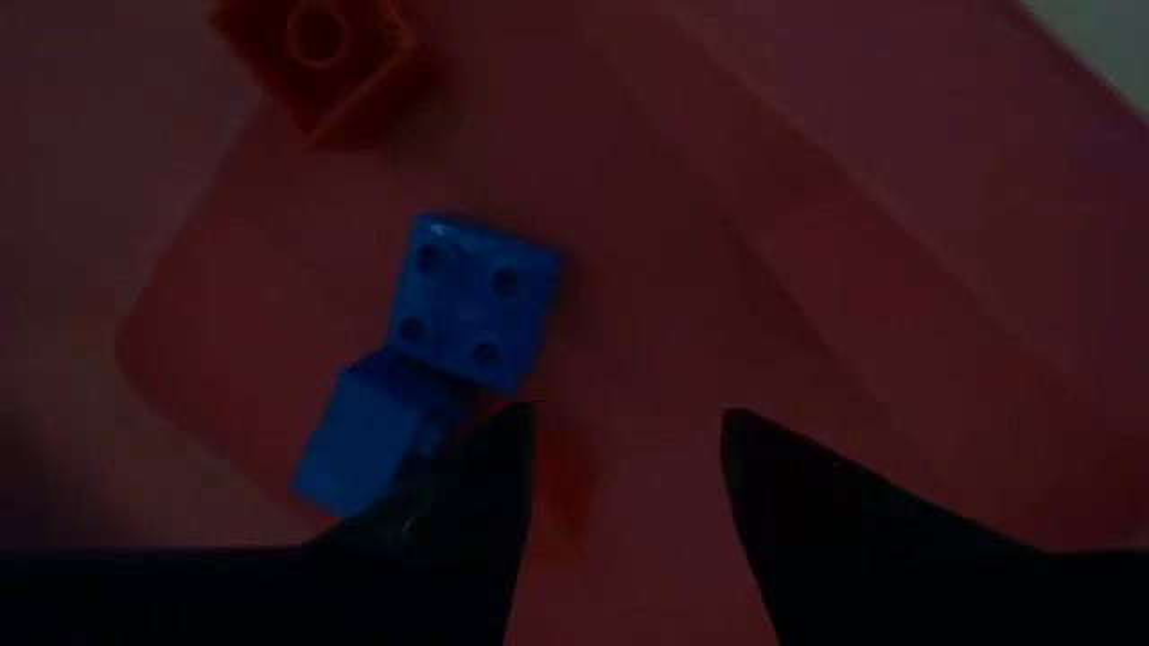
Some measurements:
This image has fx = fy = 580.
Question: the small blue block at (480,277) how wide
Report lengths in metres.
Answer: About 0.032 metres.

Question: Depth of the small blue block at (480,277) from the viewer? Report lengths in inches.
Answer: Roughly 4.8 inches from the viewpoint.

